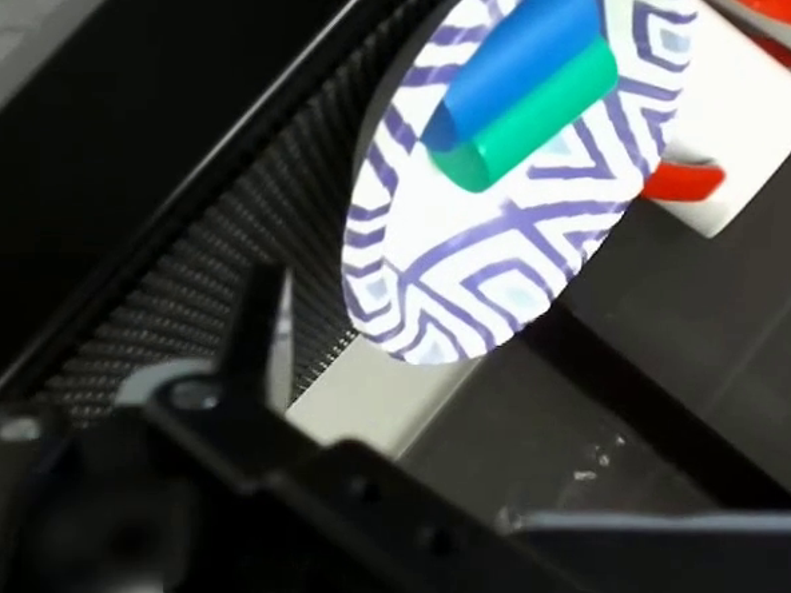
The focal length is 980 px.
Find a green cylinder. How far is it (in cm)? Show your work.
Location: (533, 114)
Opposite edges: (449, 177), (615, 64)
Span in pixels = √((615 − 449)² + (177 − 64)²) = 201 px
Real span ≈ 6.3 cm
Depth = focal length × real span ÷ span in pixels = 980 × 6.3 ÷ 201 = 30.7 cm
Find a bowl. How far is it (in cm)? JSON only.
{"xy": [533, 241], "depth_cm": 34.3}
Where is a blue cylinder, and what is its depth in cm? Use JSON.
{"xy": [513, 63], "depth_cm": 27.0}
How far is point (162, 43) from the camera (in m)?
0.229
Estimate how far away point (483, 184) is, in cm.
29.6
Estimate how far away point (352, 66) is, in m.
0.249
